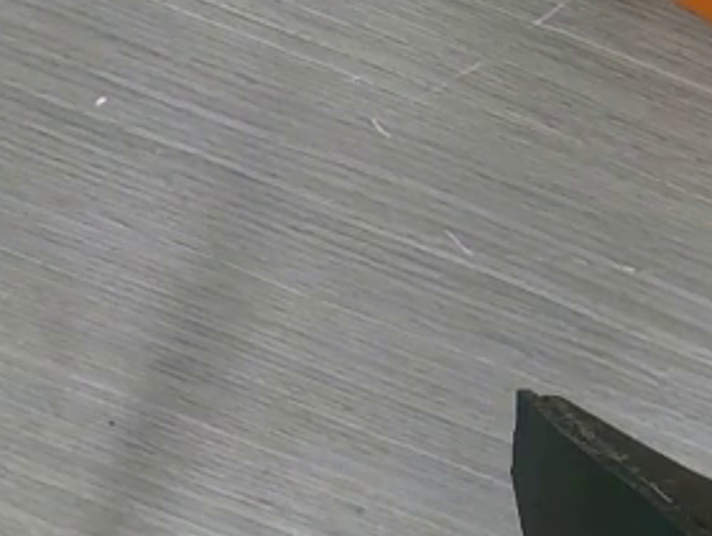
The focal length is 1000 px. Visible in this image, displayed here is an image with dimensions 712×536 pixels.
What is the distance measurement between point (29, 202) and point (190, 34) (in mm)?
80

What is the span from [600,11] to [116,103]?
0.17 metres

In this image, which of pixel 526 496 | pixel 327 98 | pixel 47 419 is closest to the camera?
pixel 526 496

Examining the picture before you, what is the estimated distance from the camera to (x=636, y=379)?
0.35m

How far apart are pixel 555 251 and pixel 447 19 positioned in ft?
0.29

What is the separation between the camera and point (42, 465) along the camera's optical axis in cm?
31.6

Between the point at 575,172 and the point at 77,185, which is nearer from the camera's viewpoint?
the point at 77,185

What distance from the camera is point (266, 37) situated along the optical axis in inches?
13.60

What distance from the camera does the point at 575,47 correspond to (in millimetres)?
363

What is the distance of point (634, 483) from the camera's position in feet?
0.35

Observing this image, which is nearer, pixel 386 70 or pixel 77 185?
pixel 77 185

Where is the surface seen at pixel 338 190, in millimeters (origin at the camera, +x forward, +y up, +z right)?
(343, 26, -7)

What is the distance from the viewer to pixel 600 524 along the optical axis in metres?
0.12

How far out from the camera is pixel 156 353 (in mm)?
326

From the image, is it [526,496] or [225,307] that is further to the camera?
[225,307]

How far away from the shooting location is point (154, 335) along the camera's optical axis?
32.7cm

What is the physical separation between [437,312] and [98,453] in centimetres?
12.2

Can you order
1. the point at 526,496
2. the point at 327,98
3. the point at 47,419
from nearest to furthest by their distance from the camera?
the point at 526,496, the point at 47,419, the point at 327,98

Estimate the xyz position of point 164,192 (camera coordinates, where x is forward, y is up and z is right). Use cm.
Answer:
(33.3, 2.5, -6.5)

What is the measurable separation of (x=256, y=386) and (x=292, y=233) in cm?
5.3

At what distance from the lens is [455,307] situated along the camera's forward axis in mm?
344

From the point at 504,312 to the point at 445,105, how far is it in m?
0.07

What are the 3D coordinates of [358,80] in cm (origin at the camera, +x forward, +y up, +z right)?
(34.9, 6.5, 0.0)
